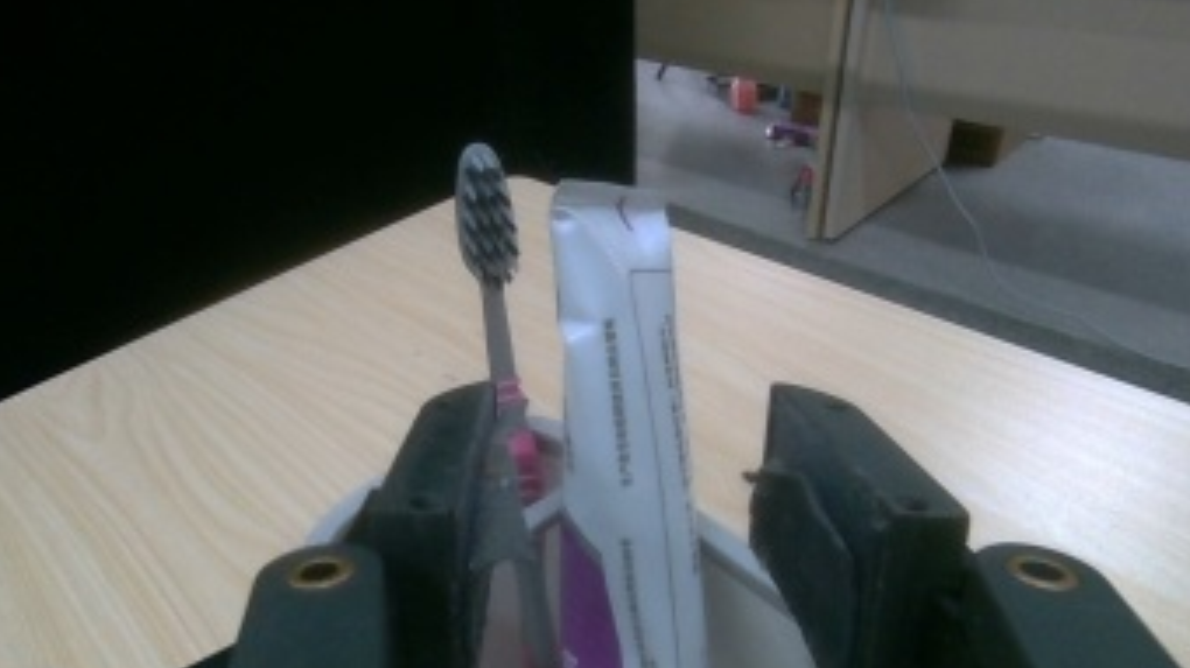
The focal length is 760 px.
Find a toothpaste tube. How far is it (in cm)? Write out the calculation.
Pixel: (628, 550)
Opposite edges: (563, 498), (689, 493)
Size in pixels = √((689 - 563)² + (498 - 493)²) = 126 px
Physical size ≈ 2.6 cm
Depth = focal length · physical size / size in pixels = 760 · 2.6 / 126 = 15.7 cm
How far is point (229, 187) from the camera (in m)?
0.515
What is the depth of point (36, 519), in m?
0.349
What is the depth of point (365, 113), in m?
0.579
